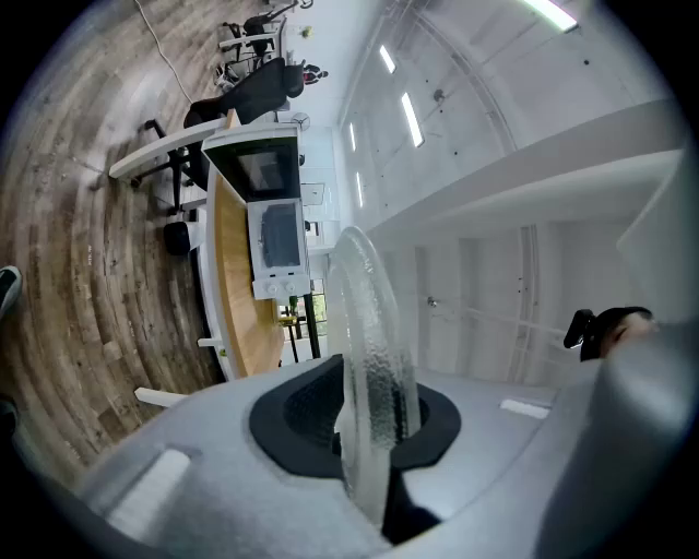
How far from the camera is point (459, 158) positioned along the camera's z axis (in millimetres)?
2182

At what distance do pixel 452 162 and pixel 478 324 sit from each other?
9.329 feet

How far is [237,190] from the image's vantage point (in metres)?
0.495

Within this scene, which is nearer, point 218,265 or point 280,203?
point 218,265

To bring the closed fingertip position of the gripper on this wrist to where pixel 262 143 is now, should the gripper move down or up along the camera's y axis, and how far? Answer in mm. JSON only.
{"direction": "up", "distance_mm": 380}

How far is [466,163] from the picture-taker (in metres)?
2.076

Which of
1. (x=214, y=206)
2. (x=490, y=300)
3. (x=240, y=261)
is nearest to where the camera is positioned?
(x=214, y=206)

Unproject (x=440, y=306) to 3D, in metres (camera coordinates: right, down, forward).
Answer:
(1.804, 0.604, 2.991)

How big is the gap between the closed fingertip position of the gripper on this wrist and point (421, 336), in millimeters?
4135

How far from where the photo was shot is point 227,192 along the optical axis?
456 millimetres

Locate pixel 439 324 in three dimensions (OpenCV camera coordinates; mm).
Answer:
(1838, 1004, 3046)

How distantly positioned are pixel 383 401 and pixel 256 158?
0.574 metres

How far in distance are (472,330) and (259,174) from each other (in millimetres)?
3228

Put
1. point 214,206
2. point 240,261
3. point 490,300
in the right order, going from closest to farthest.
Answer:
point 214,206 < point 240,261 < point 490,300

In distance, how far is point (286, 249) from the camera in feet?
2.272

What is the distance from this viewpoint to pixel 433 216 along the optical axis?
4.664 feet

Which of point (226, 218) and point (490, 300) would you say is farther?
point (490, 300)

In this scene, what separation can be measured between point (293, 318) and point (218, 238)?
0.698m

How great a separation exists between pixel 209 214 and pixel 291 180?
30.1 centimetres

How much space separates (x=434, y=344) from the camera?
3.214 meters

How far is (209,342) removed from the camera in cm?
102.0

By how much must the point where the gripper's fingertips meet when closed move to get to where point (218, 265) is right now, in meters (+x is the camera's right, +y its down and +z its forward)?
(-0.407, -0.084, 0.316)

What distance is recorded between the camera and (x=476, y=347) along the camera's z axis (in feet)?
7.244

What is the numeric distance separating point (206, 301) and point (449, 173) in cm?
392.6

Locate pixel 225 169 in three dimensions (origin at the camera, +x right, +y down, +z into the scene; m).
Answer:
(-0.363, -0.312, 0.364)

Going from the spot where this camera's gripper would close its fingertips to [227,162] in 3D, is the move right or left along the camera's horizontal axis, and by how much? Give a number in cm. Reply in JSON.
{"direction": "left", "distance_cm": 34.6}
